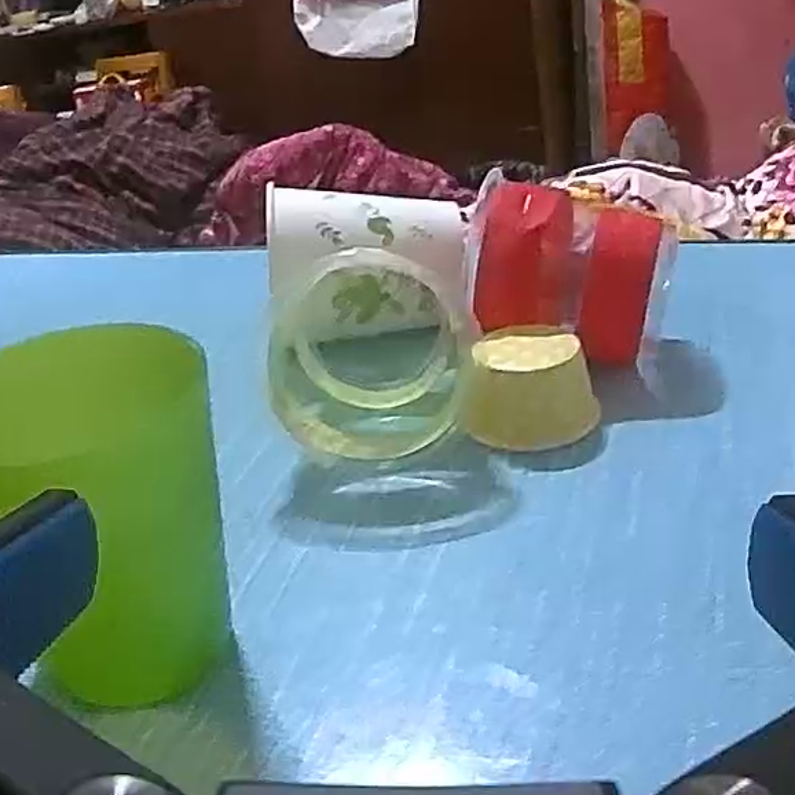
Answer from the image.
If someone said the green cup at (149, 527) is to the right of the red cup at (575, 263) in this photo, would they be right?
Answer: No.
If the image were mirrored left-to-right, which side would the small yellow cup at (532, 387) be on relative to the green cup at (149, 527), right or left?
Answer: Left.
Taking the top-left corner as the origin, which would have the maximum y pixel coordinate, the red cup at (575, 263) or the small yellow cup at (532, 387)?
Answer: The small yellow cup.
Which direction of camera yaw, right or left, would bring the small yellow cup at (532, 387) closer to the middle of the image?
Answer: Right.
